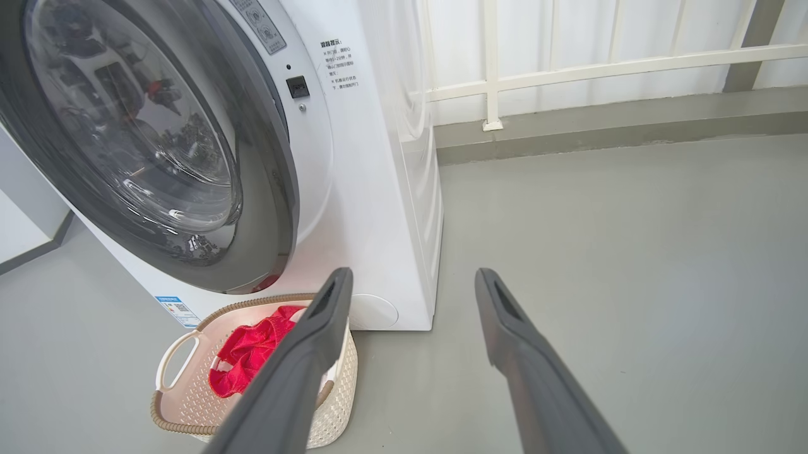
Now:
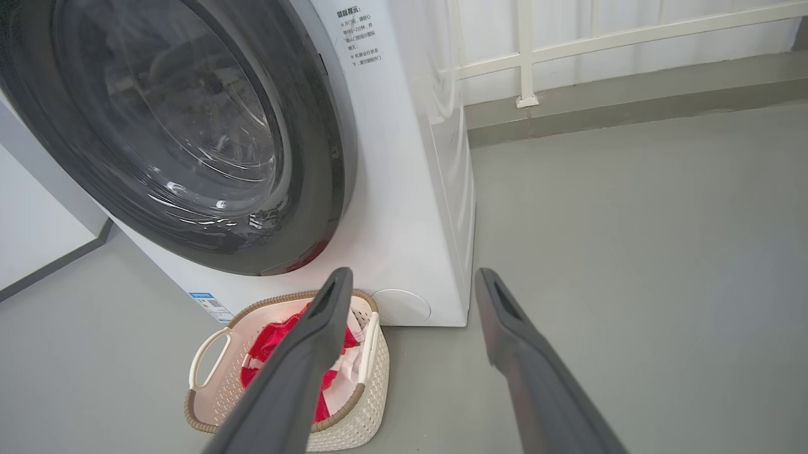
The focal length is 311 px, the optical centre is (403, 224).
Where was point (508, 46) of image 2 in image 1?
[476, 74]
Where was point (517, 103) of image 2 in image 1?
[484, 127]
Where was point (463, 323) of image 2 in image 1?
[428, 327]
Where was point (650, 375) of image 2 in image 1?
[592, 373]
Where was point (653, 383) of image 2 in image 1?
[594, 379]
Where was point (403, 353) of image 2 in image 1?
[371, 356]
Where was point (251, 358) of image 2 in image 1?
[220, 360]
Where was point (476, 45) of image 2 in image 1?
[447, 70]
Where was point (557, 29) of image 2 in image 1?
[521, 62]
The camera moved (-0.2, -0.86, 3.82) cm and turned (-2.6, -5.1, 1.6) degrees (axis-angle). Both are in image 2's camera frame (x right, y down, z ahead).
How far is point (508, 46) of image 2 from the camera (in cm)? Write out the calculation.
In image 1: (476, 74)
Lens distortion: small
Corrected for the turn = (476, 74) rotated by (2.6, 5.1, -1.6) degrees = (503, 50)
Shift in x = 503 − 508 = -5 px, too small to triangulate
Depth by eye ≈ 101.1 cm
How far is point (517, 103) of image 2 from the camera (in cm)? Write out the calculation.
In image 1: (484, 127)
Lens distortion: small
Corrected for the turn = (484, 127) rotated by (2.6, 5.1, -1.6) degrees = (513, 106)
Shift in x = 513 − 517 = -4 px, too small to triangulate
Depth by eye ≈ 104.1 cm
